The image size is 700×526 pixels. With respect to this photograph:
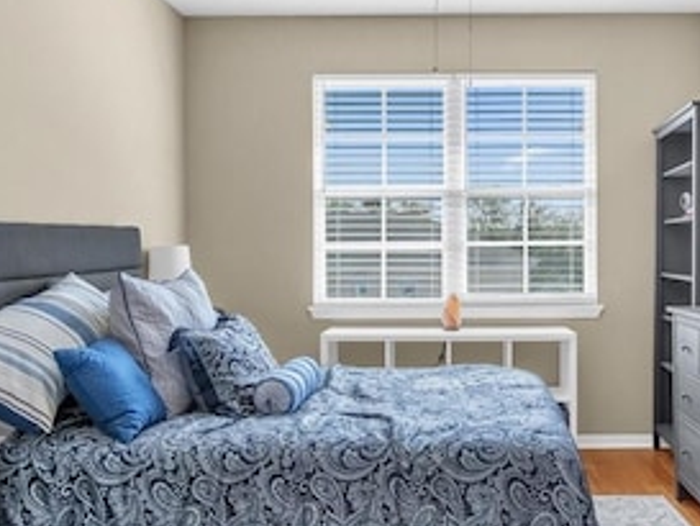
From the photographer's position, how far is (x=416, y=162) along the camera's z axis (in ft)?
16.6

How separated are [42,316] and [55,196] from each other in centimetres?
91

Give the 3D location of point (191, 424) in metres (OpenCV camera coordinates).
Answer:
(-0.51, 0.54, 2.63)

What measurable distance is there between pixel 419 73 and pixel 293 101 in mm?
837

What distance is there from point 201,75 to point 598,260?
285 centimetres

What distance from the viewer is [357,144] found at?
5108 mm

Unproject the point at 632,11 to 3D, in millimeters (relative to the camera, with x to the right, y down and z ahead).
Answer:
(1818, -1612, 4753)

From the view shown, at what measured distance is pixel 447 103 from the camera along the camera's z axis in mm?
4996

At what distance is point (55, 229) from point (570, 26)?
10.9 ft

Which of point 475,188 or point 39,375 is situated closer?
point 39,375

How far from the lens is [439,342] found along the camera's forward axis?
4919mm

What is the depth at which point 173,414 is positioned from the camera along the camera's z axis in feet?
9.15

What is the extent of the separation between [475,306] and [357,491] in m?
2.74

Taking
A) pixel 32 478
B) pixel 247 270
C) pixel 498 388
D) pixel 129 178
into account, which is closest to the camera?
pixel 32 478

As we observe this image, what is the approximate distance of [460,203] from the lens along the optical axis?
5.03m

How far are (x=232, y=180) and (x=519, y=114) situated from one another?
193 cm

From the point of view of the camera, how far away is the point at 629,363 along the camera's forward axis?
4.78 metres

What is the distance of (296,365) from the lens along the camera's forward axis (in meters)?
3.12

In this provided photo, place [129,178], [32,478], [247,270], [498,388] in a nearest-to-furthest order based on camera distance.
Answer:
1. [32,478]
2. [498,388]
3. [129,178]
4. [247,270]

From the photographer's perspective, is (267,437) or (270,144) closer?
(267,437)

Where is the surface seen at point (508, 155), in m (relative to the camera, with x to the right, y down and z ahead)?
(1.06, -0.71, 4.97)

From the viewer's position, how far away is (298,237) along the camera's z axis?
5.10 metres

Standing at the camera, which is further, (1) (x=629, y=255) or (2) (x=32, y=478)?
(1) (x=629, y=255)
